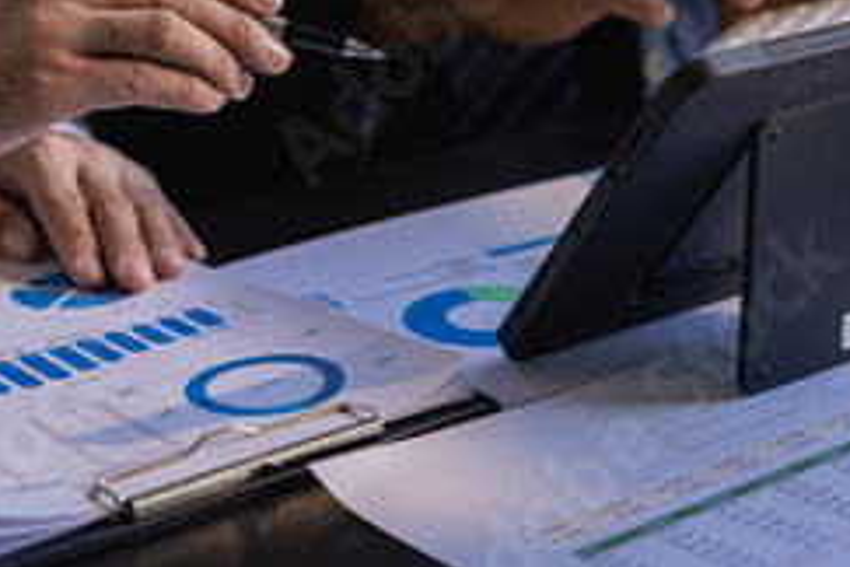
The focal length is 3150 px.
Find the real distance, not the image one, between the digital tablet near (820, 183) and the paper clip on document near (239, 470). -> 0.241 meters
Compute the depth of the paper clip on document near (239, 470) in camera coordinates. -> 1.108 meters
